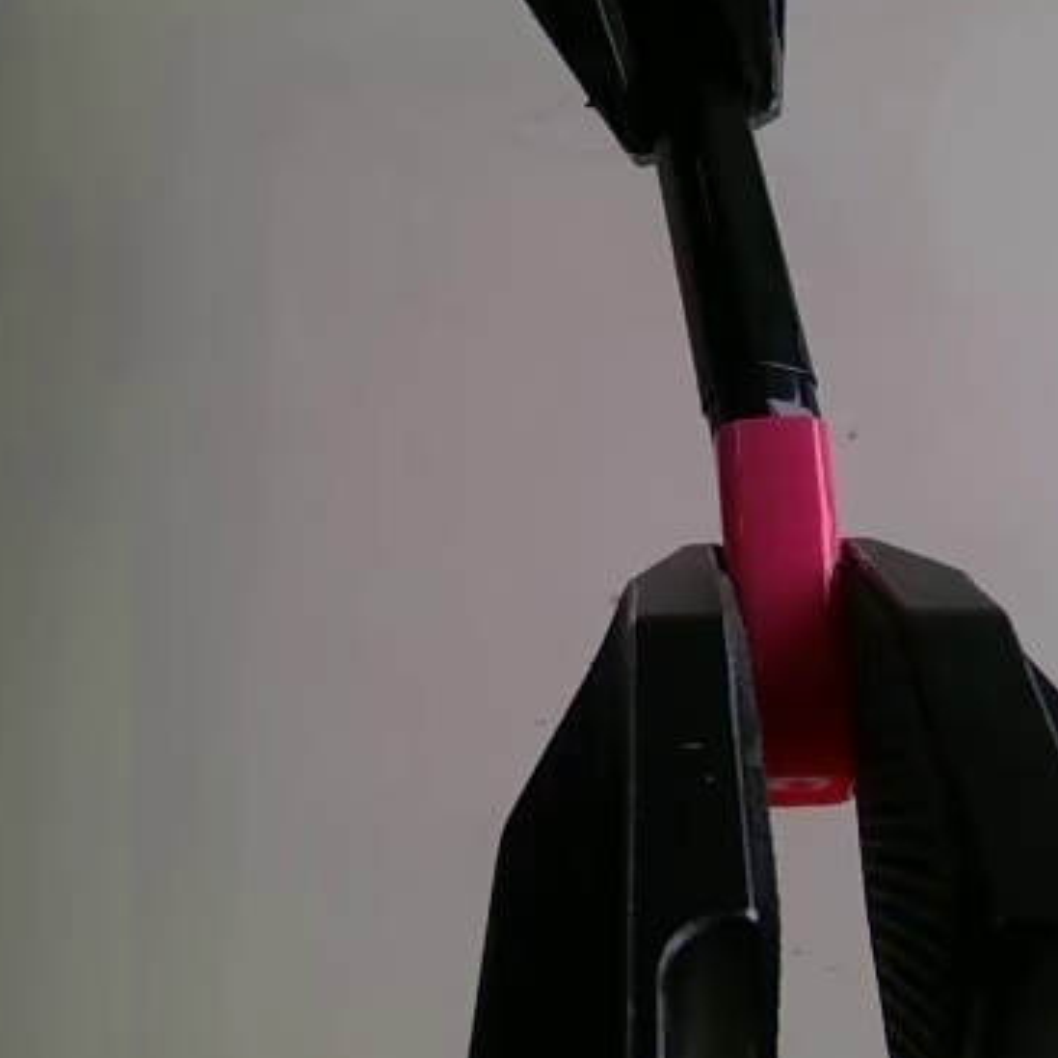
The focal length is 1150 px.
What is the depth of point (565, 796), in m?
0.07
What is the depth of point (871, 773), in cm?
8.4
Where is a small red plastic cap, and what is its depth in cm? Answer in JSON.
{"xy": [773, 458], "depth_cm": 10.1}
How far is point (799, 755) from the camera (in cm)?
9.1
